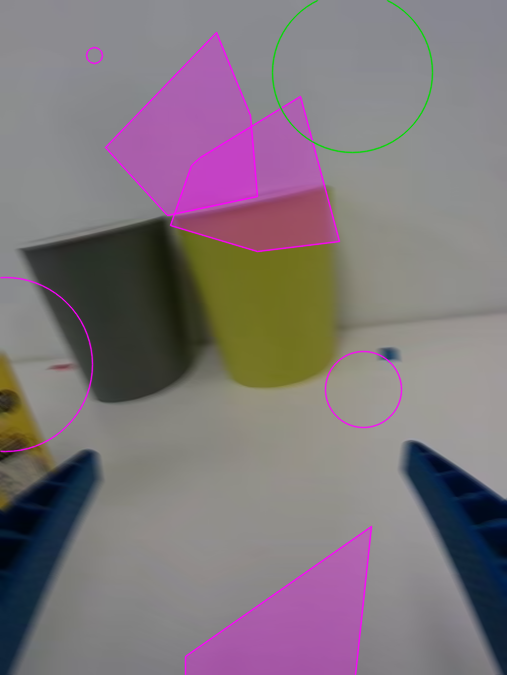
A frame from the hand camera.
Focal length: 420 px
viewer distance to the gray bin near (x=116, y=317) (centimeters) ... 52.1
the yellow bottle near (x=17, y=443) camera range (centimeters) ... 35.2
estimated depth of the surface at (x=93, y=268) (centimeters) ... 48.4
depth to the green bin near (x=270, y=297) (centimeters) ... 48.5
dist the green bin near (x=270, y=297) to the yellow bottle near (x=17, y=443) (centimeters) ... 29.4
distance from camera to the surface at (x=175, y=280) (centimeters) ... 58.3
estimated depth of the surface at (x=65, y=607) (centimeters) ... 29.1
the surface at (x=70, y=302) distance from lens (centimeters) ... 50.8
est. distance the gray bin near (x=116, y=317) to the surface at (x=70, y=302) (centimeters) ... 5.8
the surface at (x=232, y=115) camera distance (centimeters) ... 56.9
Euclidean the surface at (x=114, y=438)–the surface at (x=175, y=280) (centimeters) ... 22.8
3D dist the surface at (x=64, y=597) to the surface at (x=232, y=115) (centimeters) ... 57.7
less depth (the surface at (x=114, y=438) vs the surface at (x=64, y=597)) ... surface at (x=64, y=597)
